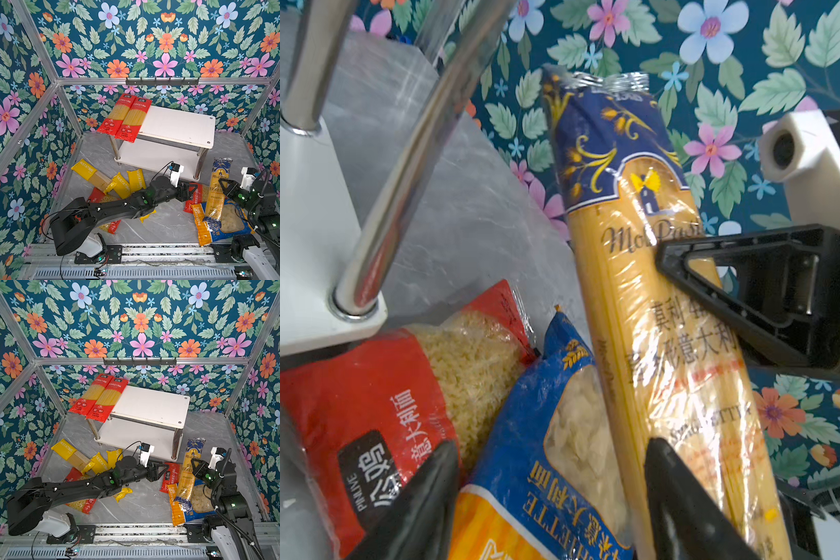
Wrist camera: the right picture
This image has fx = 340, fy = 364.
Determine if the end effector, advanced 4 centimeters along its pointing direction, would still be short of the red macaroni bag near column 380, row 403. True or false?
true

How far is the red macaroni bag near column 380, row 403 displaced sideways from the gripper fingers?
left 10.9 centimeters

